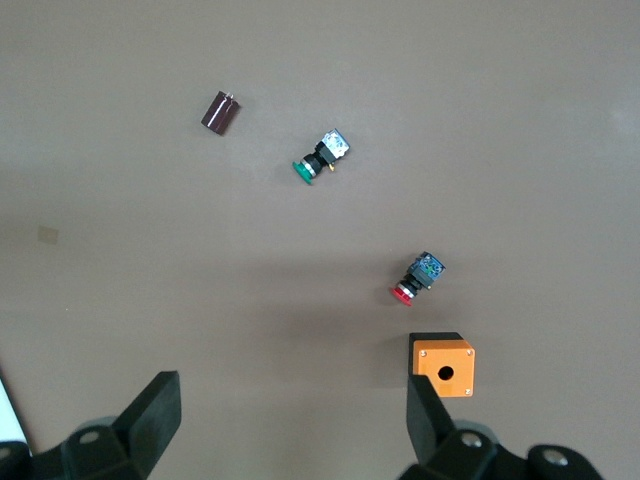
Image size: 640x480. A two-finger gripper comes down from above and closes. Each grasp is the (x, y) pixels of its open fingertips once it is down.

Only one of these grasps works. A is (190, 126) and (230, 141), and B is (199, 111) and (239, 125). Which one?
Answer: B

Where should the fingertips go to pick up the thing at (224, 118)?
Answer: [[206, 104], [236, 125]]

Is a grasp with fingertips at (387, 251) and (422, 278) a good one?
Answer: No

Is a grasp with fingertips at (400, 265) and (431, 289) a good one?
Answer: Yes

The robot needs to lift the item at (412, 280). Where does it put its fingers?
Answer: [[399, 262], [432, 291]]

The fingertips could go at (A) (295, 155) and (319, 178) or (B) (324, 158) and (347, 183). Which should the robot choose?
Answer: A

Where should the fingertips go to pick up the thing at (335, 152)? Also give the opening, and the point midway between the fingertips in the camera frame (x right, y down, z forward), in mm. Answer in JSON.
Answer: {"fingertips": [[308, 142], [336, 175]], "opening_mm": 61, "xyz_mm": [0, -116, 547]}

